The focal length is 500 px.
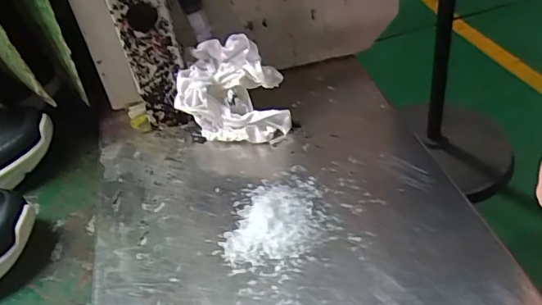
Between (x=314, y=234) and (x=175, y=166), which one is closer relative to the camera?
(x=314, y=234)

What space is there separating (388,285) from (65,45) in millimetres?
290

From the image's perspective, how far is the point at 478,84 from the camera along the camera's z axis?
1581mm

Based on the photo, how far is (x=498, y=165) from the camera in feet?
3.92

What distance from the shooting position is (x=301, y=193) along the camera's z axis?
13.12 inches

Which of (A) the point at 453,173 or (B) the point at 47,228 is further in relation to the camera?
(A) the point at 453,173

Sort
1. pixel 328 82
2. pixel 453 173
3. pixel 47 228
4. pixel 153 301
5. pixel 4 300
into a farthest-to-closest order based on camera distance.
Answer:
pixel 453 173
pixel 328 82
pixel 47 228
pixel 4 300
pixel 153 301

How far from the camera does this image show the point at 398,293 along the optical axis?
269 millimetres

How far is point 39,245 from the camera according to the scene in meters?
0.36

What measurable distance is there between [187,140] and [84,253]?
0.11 metres

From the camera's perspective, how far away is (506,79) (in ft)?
5.25

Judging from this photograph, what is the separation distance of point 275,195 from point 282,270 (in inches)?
2.38

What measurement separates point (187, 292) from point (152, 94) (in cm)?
16.9

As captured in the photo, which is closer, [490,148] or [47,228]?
[47,228]

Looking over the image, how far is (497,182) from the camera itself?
3.884 ft

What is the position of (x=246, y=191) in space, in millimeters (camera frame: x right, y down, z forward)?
(-17, 27, 340)

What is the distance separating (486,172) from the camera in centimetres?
119.2

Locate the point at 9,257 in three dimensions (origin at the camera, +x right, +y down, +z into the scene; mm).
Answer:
(-173, 69, 329)

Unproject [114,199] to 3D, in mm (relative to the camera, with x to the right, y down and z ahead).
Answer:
(-111, 33, 351)

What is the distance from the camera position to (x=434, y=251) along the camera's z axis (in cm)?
28.9

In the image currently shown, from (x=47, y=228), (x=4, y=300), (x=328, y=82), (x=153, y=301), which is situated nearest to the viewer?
(x=153, y=301)

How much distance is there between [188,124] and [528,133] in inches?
49.70
